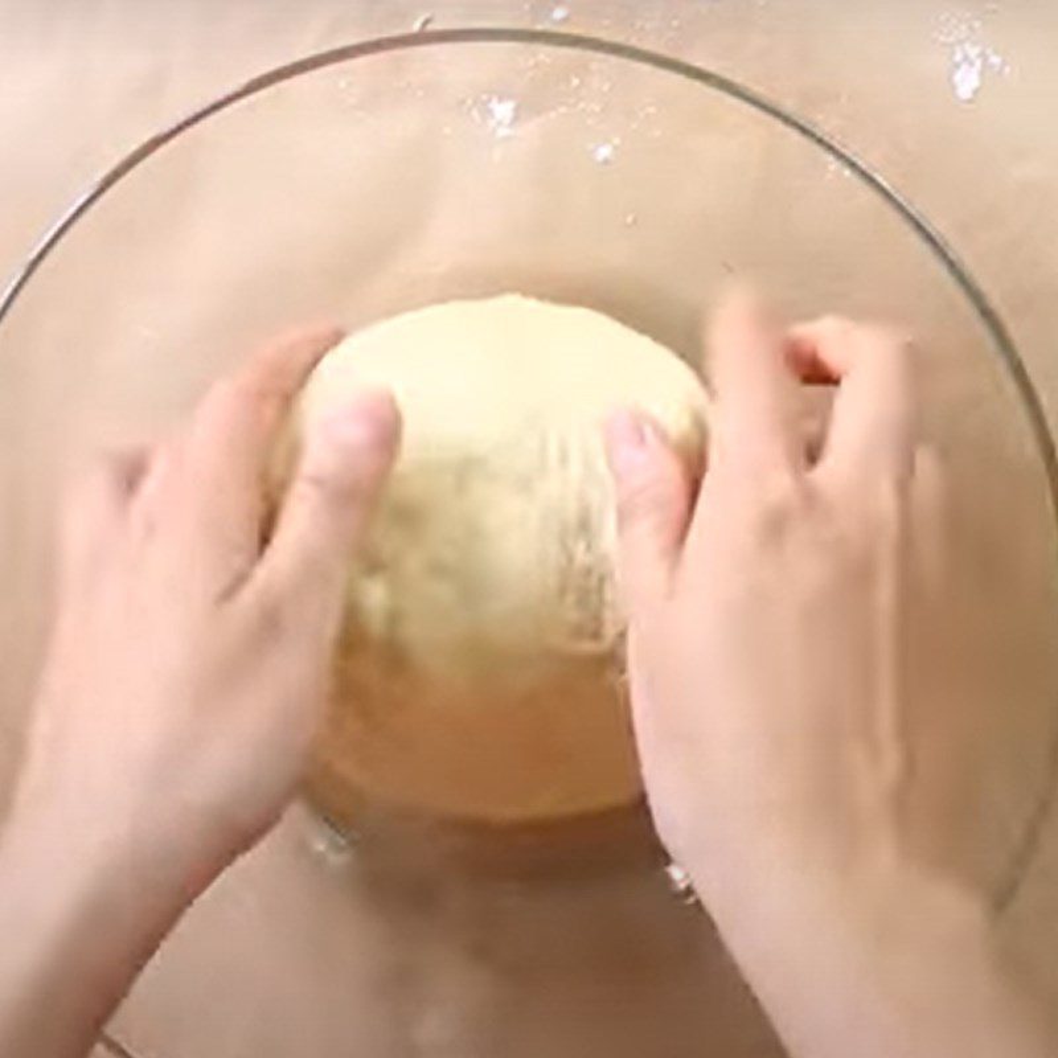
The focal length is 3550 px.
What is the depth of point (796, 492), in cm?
91.3
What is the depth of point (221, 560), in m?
0.923
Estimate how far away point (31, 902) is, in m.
0.910
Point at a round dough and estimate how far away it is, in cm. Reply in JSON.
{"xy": [493, 561], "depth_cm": 98.3}
